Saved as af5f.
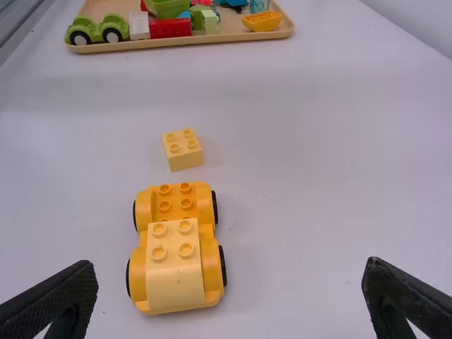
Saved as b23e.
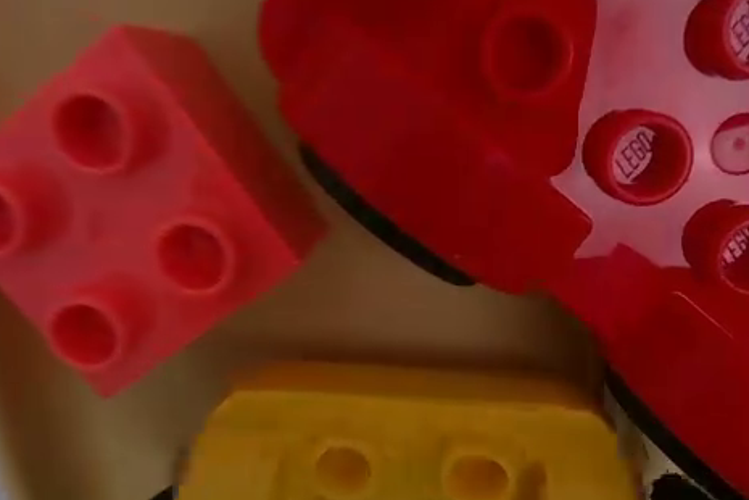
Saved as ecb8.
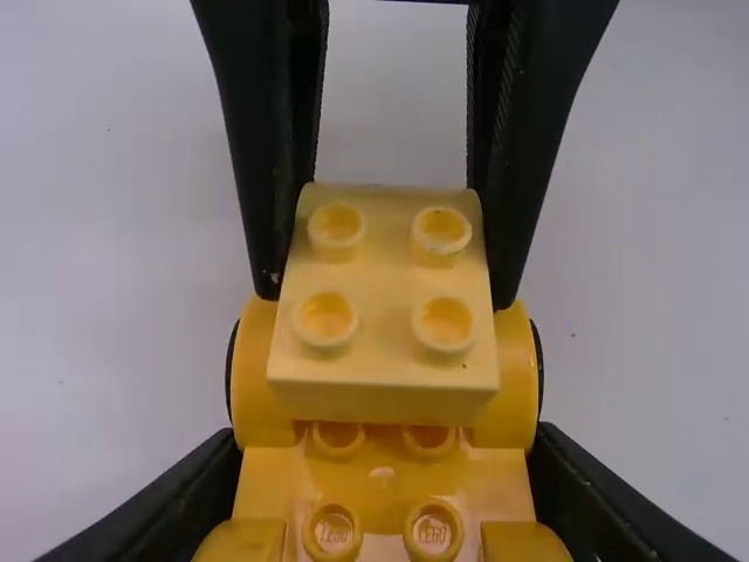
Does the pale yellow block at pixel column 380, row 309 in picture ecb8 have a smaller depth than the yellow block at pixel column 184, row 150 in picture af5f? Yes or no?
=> yes
